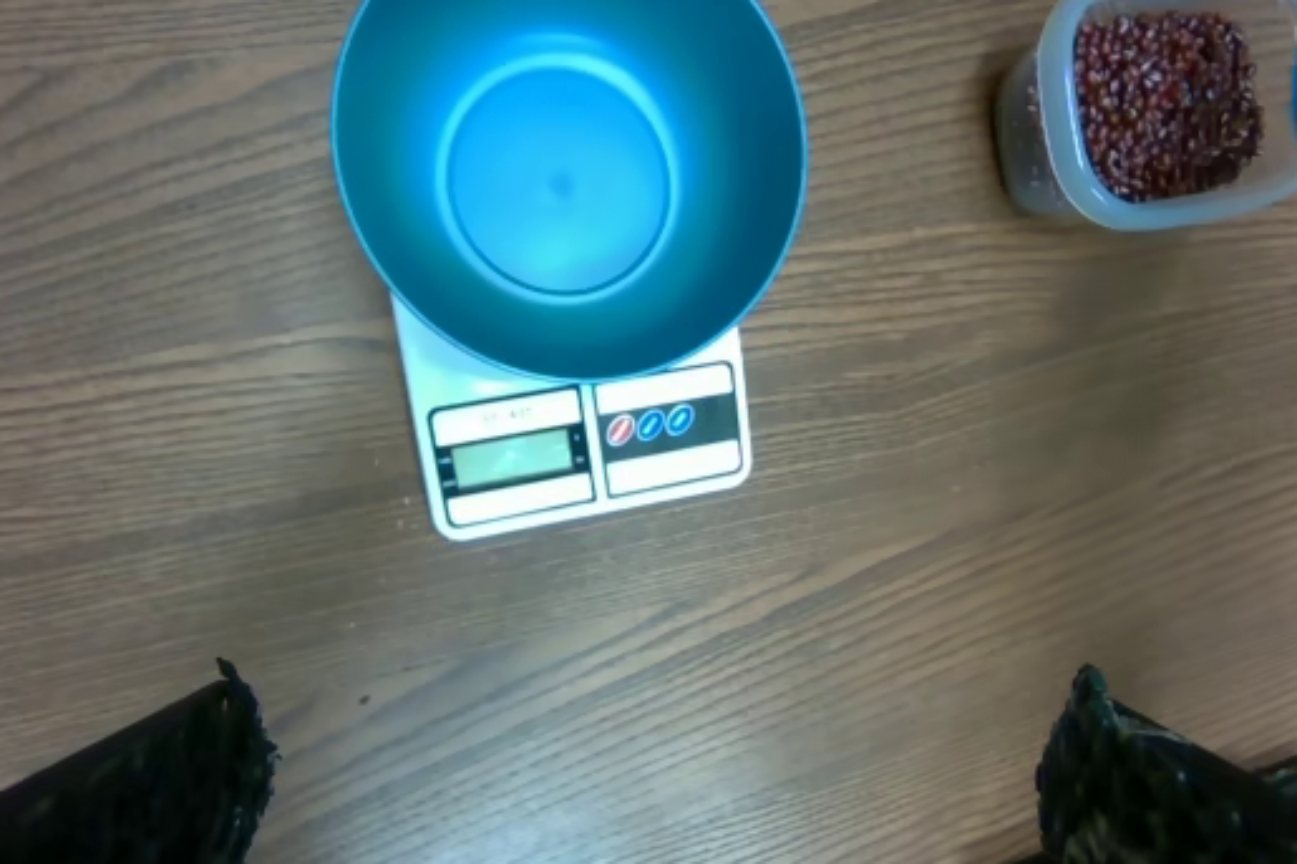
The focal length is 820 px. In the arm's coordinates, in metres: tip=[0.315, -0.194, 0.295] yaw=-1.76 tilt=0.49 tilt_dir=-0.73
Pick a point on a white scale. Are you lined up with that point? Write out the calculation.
White scale: at (547, 452)
Going straight down, the gripper lands at: (499, 486)
Error right in the picture: about 0.021 m
Error up in the picture: about 0.016 m
Picture right, in the arm's axes = (cos(yaw), sin(yaw)) = (cos(-1.76), sin(-1.76)) = (-0.188, -0.982)
Picture up, in the arm's axes = (-sin(yaw), cos(yaw)) = (0.982, -0.188)
Move = error right * picture right + error up * picture up = 0.021 * (-0.188, -0.982) + 0.016 * (0.982, -0.188) = (0.012, -0.024) m
New position = tip + move = (0.315, -0.194) + (0.012, -0.024) = (0.327, -0.218) m
Length of the move = sqrt(0.012^2 + (-0.024)^2) = 0.027 m
Lined up (within 0.02 m)? 0.027 >= 0.02, so no
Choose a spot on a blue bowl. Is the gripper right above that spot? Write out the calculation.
Blue bowl: at (570, 122)
Going straight down, the gripper lands at: (499, 486)
Error right in the picture: about 0.027 m
Error up in the picture: about 0.158 m
Picture right, in the arm's axes = (cos(yaw), sin(yaw)) = (cos(-1.76), sin(-1.76)) = (-0.188, -0.982)
Picture up, in the arm's axes = (-sin(yaw), cos(yaw)) = (0.982, -0.188)
Move = error right * picture right + error up * picture up = 0.027 * (-0.188, -0.982) + 0.158 * (0.982, -0.188) = (0.150, -0.056) m
New position = tip + move = (0.315, -0.194) + (0.150, -0.056) = (0.465, -0.250) m
Length of the move = sqrt(0.150^2 + (-0.056)^2) = 0.160 m
Lined up (within 0.02 m)? 0.160 >= 0.02, so no
